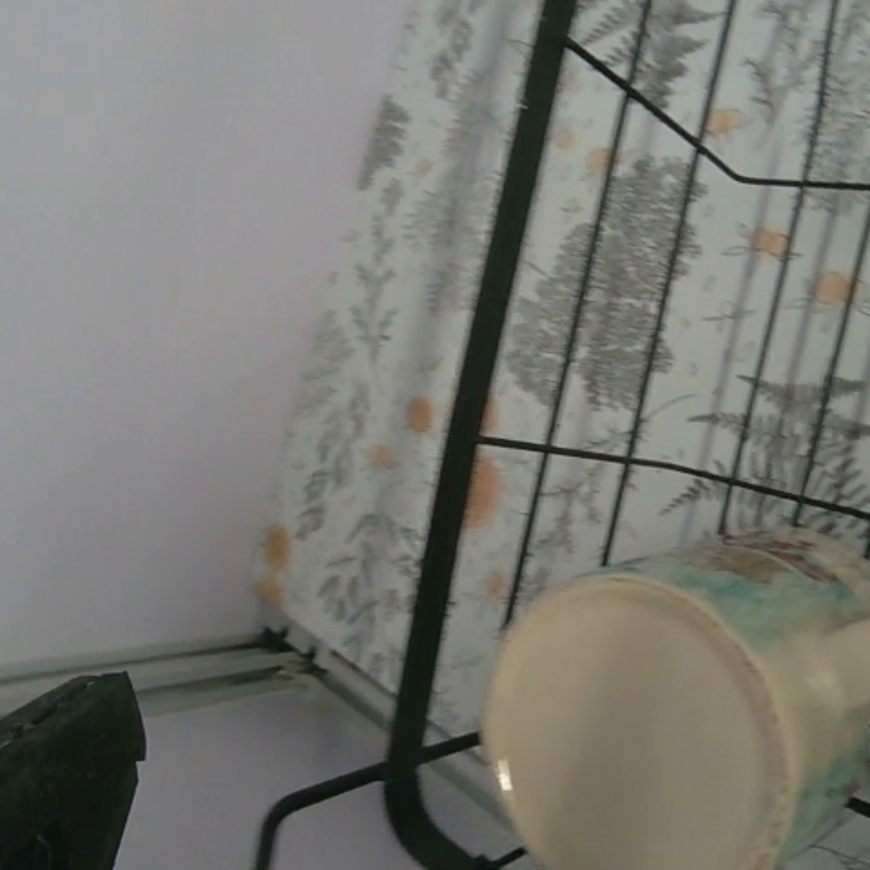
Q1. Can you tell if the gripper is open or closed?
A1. Only one dark piece at the lower left edge may be part of the gripper, so I can't tell whether it's open or closed.

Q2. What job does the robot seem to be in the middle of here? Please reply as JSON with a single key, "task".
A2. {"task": "handling a mug at a wire rack, either placing it or picking it up"}

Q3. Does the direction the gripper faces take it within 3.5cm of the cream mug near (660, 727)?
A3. no

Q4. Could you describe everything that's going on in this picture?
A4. A cream mug with colourful decoration on its side lies tipped over by a black wire rack, with its round base facing the camera. Behind the rack is a pale panel printed with grey plants and orange blooms, next to a plain whitish wall. A dark, angular object pokes in at the lower left.

